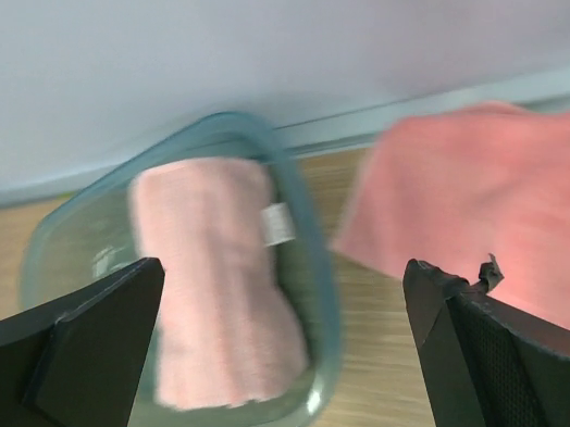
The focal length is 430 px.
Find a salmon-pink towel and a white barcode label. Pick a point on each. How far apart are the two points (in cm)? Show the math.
Salmon-pink towel: at (233, 350), depth: about 30.7 cm
White barcode label: at (279, 228), depth: about 33.6 cm
Offset across the image: about 9.3 cm
Depth offset = 33.6 - 30.7 = 2.9 cm
Distance = sqrt(offset across the image^2 + depth offset^2) = sqrt(9.3^2 + 2.9^2) = 9.7 cm
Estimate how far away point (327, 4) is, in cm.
20.7
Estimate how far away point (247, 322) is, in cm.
31.8
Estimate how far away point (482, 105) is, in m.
0.298
